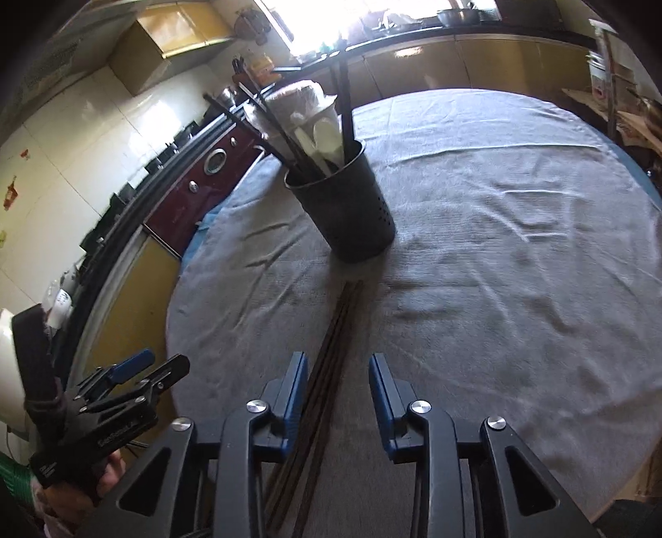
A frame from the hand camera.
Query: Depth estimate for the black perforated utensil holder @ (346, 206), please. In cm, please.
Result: 20.7 cm
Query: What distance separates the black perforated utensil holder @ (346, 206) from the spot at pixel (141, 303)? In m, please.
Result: 0.463 m
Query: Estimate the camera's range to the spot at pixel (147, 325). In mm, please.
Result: 416 mm
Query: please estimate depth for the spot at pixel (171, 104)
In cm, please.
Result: 91.0 cm
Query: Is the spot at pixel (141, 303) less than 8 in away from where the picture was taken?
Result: nope
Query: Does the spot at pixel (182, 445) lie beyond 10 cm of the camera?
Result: nope
